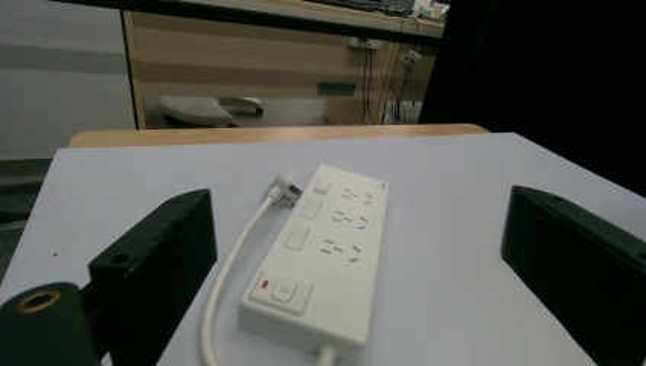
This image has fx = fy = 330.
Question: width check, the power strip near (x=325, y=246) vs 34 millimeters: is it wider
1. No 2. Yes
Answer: 2

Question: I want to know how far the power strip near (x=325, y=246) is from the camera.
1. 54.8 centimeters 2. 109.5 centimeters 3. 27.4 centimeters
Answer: 3

